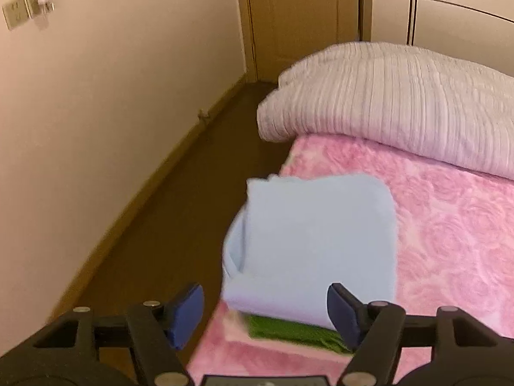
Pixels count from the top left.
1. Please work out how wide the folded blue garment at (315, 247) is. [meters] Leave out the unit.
0.243
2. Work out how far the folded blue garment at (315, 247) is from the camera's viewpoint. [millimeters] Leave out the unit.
413
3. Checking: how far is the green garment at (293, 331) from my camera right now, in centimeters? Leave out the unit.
39.1
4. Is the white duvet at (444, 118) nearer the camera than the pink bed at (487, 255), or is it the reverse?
pink bed
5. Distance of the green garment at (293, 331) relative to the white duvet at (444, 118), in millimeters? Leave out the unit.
660
